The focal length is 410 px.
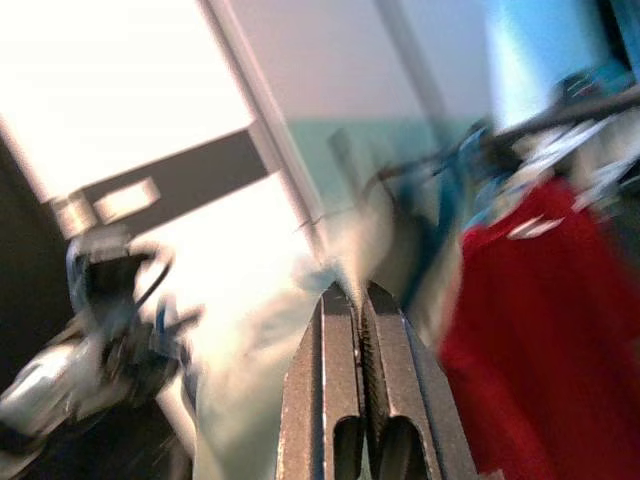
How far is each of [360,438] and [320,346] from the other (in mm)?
18

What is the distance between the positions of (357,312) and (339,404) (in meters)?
0.025

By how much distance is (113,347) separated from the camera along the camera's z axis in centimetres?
32.9

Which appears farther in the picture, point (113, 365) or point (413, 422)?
point (113, 365)

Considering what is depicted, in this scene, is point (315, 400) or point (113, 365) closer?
point (315, 400)

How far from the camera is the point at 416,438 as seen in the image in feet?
0.215

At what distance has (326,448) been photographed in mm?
64

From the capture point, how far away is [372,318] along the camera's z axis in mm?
86

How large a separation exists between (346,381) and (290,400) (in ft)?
0.035

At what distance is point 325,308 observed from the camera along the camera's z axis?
0.091 metres

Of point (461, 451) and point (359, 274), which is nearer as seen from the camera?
point (461, 451)

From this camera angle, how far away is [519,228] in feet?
1.700

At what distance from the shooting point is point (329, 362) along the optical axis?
77 mm

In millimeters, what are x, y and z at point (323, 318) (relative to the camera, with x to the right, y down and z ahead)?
(1, 19, 87)

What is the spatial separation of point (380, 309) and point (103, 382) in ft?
1.055

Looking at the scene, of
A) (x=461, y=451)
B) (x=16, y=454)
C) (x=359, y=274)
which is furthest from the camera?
(x=16, y=454)

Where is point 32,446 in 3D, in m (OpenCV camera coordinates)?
(-0.230, 0.174, 0.326)

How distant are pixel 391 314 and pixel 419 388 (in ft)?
0.059

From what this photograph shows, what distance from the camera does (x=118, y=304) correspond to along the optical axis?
0.340 m

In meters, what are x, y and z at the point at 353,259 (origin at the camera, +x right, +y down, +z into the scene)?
(0.009, 0.007, 0.105)

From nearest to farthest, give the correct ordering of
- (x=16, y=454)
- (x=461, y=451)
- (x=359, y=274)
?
(x=461, y=451)
(x=359, y=274)
(x=16, y=454)

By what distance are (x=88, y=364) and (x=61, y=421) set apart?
5.5cm

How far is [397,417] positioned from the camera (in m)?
0.067
